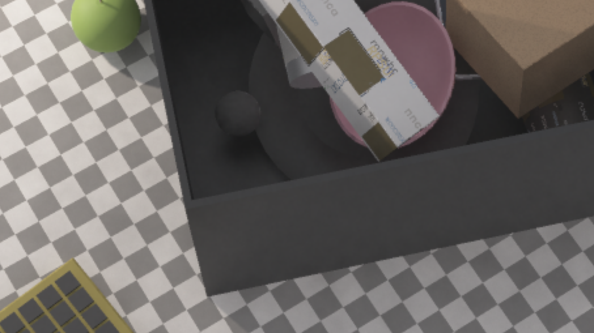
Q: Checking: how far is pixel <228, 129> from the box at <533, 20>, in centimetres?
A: 28.0
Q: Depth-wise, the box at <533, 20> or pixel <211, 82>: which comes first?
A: box at <533, 20>
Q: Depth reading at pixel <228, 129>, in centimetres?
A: 107.4
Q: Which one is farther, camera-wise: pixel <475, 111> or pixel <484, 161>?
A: pixel <475, 111>
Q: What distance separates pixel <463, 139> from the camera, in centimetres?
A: 109.2
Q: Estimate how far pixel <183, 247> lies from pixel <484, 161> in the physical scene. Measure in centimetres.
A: 30.8
